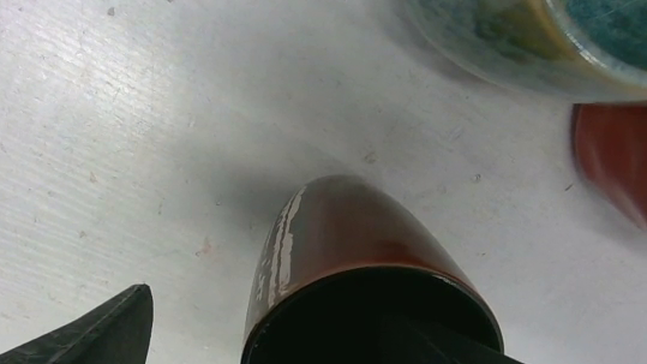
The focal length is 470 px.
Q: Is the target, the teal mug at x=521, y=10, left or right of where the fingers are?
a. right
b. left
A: a
